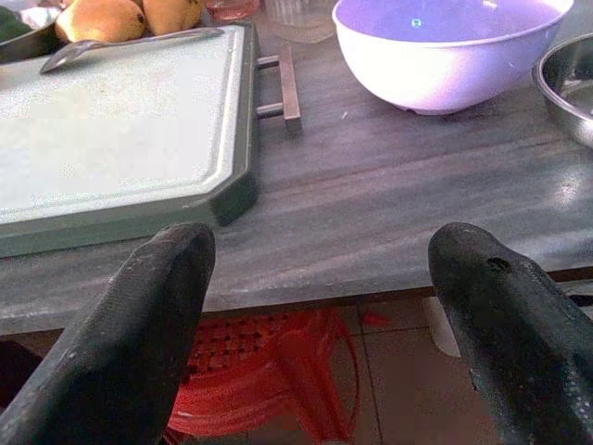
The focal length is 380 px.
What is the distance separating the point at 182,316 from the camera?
0.078m

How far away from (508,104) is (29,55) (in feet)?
1.679

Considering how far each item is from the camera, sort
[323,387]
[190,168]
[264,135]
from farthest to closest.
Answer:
[323,387]
[264,135]
[190,168]

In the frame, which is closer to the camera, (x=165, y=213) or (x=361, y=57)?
(x=165, y=213)

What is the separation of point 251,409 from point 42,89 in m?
0.388

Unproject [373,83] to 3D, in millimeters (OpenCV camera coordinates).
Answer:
(48, -87, 235)

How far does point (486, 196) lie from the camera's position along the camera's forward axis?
0.198 m

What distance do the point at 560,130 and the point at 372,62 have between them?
123 millimetres

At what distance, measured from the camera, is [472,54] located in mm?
191

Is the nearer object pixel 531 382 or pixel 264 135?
pixel 531 382

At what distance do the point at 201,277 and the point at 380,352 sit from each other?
86.3cm

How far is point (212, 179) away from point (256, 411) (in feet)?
1.073

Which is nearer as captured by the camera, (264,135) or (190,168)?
(190,168)

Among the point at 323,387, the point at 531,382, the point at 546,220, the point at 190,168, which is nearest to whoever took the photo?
the point at 531,382

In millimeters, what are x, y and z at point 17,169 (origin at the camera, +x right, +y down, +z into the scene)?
(-182, -34, 242)

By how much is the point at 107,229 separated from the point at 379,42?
0.587 feet

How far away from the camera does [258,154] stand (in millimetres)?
242

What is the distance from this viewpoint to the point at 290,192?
22.1 centimetres

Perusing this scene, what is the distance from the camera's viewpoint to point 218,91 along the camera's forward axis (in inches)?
11.21

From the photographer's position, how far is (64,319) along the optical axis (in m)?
0.186

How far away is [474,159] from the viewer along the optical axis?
219 mm

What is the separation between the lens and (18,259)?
0.211 meters

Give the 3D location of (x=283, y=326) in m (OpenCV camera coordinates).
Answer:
(-0.017, 0.124, 0.442)
